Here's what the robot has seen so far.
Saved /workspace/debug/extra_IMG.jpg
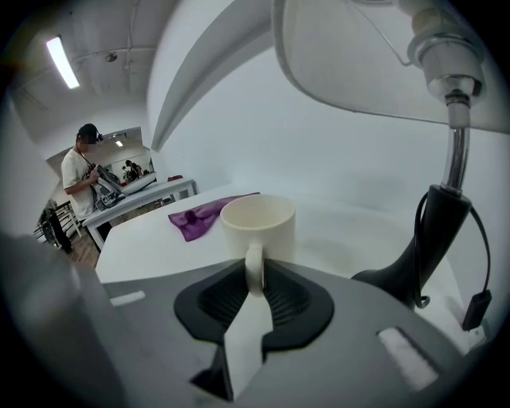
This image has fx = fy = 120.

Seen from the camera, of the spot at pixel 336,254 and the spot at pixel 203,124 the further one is the spot at pixel 203,124.
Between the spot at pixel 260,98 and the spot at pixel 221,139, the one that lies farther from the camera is the spot at pixel 221,139.
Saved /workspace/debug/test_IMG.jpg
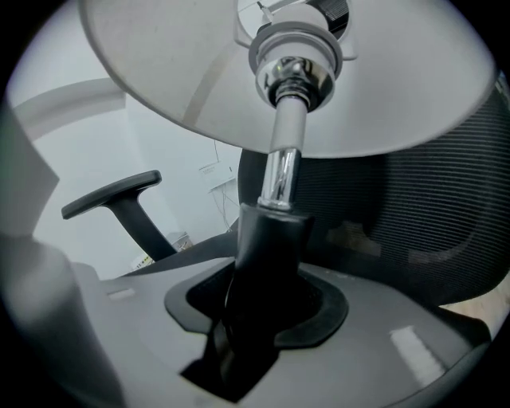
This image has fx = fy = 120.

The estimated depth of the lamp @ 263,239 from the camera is 6 cm.
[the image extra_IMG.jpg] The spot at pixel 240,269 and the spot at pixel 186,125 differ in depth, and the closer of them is the spot at pixel 240,269.
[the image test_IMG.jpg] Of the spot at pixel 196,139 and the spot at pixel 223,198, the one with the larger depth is the spot at pixel 223,198.
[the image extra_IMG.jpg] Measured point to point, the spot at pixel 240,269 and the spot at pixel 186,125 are 115 cm apart.
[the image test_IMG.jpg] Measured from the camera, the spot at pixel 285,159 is 7 cm away.
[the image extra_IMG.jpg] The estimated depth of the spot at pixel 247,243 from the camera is 11 cm.
